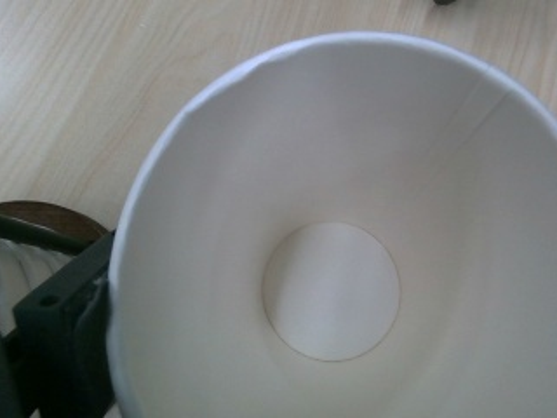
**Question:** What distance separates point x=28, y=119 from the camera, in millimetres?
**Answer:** 193

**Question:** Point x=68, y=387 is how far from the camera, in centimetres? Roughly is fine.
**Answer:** 6

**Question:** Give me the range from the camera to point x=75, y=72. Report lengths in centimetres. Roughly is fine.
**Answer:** 20

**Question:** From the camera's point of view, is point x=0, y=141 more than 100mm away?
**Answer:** Yes.

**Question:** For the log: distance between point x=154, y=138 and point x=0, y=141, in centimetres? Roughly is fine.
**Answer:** 8

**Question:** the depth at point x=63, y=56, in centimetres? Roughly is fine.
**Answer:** 20

